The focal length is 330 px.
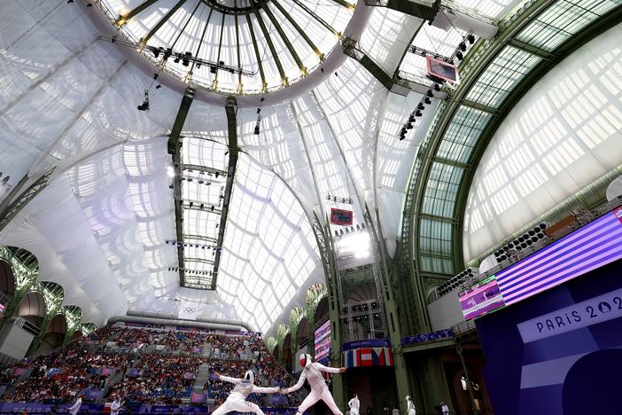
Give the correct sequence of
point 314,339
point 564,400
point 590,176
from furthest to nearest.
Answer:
1. point 314,339
2. point 590,176
3. point 564,400

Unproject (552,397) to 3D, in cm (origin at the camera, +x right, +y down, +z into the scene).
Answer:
(663, 522, 918)

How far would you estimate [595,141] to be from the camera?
20906 mm

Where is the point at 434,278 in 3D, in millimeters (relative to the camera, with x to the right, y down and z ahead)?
(10465, 6039, 28297)

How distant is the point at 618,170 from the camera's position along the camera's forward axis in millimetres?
19250

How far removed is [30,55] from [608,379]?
30377 mm

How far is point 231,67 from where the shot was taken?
2628 cm

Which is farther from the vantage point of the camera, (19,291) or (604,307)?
(19,291)

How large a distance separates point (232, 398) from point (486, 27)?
24711 mm

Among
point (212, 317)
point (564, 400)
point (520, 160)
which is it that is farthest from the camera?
point (212, 317)

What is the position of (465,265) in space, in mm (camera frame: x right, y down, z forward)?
(13648, 5123, 29500)

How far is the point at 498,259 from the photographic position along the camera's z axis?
23219 millimetres

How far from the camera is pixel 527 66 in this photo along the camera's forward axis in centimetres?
2522

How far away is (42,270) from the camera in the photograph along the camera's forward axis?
122 ft

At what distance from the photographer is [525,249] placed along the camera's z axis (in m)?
18.1

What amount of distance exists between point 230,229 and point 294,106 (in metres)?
26.9

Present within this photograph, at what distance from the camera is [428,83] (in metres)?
24.5

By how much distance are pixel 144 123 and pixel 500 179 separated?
101 ft

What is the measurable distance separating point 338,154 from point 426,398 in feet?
68.3

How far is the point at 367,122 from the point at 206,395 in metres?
27.8

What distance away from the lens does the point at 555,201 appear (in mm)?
22641

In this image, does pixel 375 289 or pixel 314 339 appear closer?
pixel 375 289

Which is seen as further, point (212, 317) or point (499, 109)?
point (212, 317)
